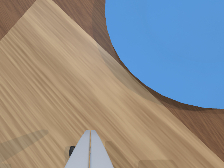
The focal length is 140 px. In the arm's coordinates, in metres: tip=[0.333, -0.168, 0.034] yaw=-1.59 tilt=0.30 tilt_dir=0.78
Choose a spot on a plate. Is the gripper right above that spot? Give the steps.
Plate: at (183, 48)
Spot straight below the gripper: (100, 120)
Error right in the image: about 0.103 m
Error up in the image: about 0.097 m
Image right, in the arm's axes = (cos(yaw), sin(yaw)) = (cos(-1.59), sin(-1.59)) = (-0.019, -1.000)
Image up, in the arm's axes = (-sin(yaw), cos(yaw)) = (1.000, -0.019)
Move = error right * image right + error up * image up = 0.103 * (-0.019, -1.000) + 0.097 * (1.000, -0.019) = (0.095, -0.105) m
Goal = tip + move = (0.333, -0.168) + (0.095, -0.105) = (0.428, -0.273) m
Distance to move = sqrt(0.095^2 + (-0.105)^2) = 0.142 m
Lined up (within 0.02 m)? 0.142 >= 0.02, so no
